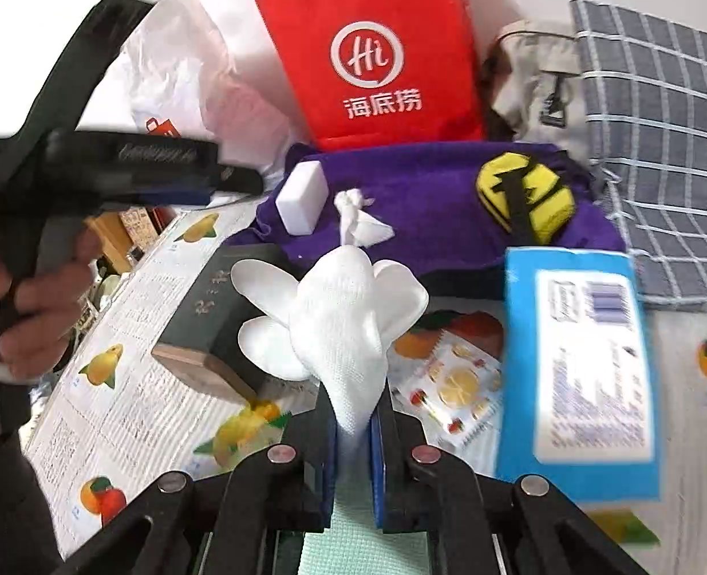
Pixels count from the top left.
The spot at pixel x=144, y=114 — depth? 0.378 metres
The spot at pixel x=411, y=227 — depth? 0.342 metres
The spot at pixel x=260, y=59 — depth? 0.474 metres
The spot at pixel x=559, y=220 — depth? 0.257 metres
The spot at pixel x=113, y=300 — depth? 0.439 metres
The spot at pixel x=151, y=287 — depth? 0.427 metres
